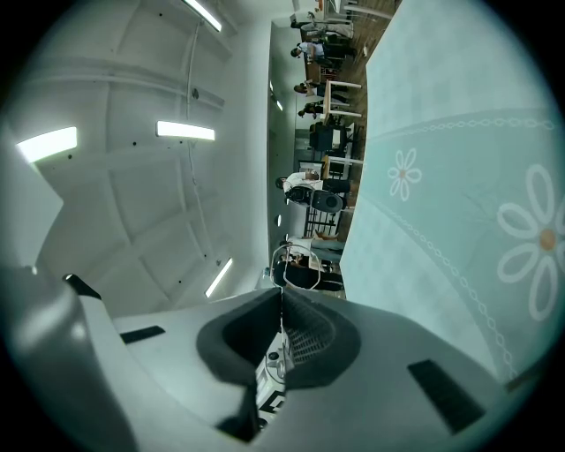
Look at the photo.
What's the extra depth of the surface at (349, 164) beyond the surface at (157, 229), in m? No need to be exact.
The surface at (349, 164) is farther by 0.6 m.
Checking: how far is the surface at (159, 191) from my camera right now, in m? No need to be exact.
About 1.9 m.
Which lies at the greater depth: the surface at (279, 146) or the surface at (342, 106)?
The surface at (279, 146) is the farther one.
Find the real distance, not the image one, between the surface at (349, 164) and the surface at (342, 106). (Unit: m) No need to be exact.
1.8 m or so.
